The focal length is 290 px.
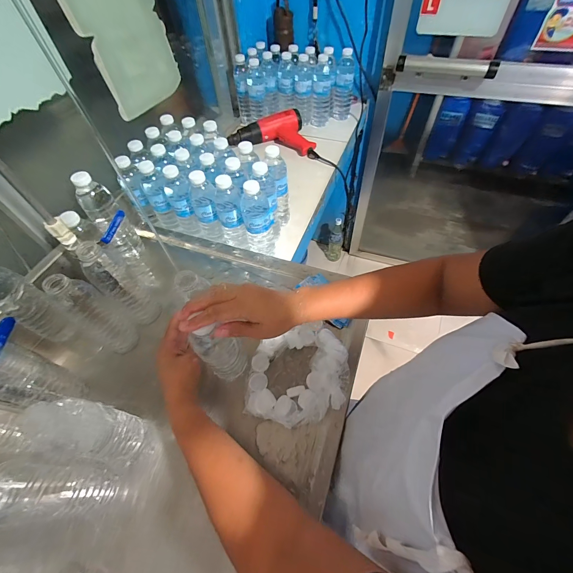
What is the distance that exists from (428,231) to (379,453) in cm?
191.2

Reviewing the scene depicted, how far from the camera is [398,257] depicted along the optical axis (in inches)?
66.97

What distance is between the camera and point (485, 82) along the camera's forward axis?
0.913 m

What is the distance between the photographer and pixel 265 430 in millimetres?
466

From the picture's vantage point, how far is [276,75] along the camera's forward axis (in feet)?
3.139

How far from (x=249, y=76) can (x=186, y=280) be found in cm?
88.2

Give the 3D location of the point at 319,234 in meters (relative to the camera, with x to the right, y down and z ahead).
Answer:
(0.208, -0.324, 1.796)

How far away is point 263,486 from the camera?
0.303 metres

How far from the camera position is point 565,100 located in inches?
35.57

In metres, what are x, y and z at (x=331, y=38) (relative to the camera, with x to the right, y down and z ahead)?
(0.158, -0.871, 1.006)

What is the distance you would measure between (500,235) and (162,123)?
2.007 meters

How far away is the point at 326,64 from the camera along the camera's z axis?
0.910m

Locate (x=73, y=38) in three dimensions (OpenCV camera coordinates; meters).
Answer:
(-0.441, -0.514, 0.593)

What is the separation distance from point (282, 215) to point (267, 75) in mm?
554

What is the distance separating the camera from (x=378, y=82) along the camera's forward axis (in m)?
1.070

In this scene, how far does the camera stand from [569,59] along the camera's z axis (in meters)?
0.829

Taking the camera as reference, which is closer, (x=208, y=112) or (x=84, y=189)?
(x=84, y=189)

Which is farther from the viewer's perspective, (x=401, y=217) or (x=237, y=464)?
(x=401, y=217)

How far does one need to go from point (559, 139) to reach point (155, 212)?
2230 millimetres

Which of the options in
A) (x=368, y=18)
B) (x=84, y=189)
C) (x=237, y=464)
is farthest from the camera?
(x=368, y=18)

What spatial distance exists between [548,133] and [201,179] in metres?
2.107

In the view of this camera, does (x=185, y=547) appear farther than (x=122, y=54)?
No

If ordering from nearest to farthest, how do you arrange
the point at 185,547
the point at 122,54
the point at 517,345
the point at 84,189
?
the point at 517,345, the point at 185,547, the point at 84,189, the point at 122,54
